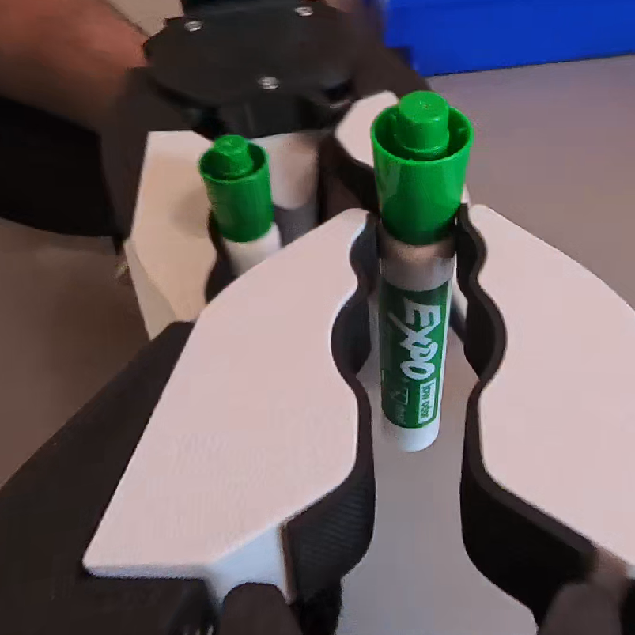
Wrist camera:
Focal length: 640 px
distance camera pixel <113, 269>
0.32 m
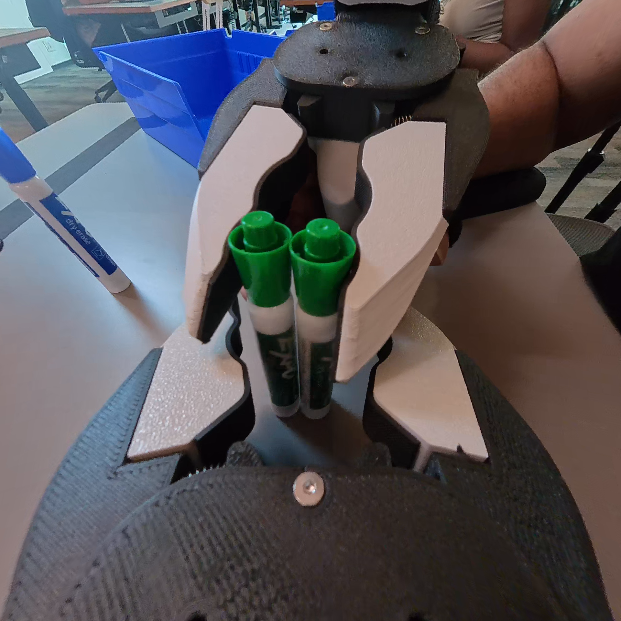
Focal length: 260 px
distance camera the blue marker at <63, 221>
0.17 m
